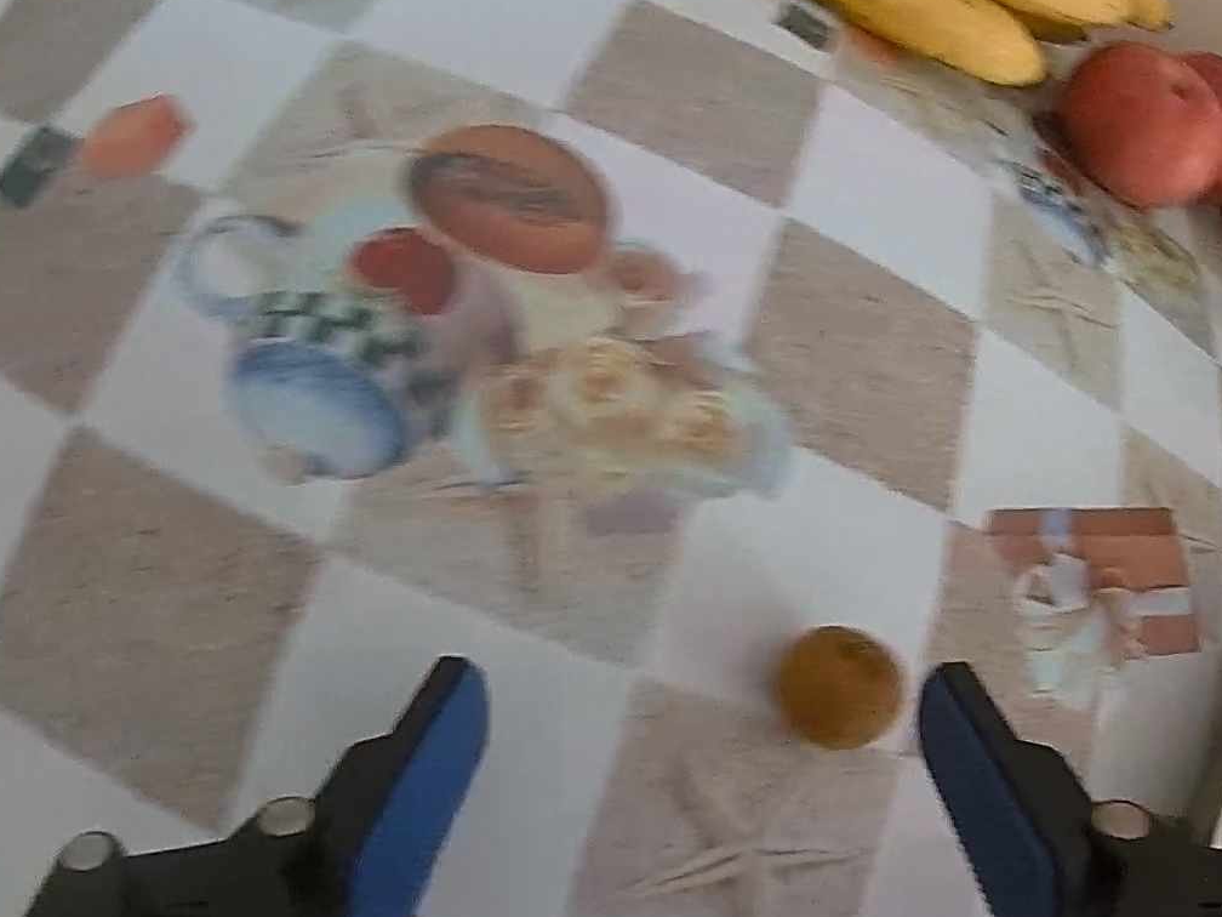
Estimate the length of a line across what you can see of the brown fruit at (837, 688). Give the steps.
Real size ≈ 2.4 cm
Endpoints: (820, 747), (856, 630)
Size in the image = sqrt((856 - 820)^2 + (747 - 630)^2) = 122 px
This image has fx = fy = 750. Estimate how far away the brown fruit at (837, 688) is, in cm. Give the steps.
Depth = focal length * real size / size in the image = 750 * 2.4 / 122 = 14.8 cm
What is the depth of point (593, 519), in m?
0.15
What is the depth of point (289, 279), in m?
0.14
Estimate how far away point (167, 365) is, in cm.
12.8
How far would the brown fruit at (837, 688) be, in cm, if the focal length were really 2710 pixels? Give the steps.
Depth = focal length * real size / size in the image = 2710 * 2.4 / 122 = 53.3 cm
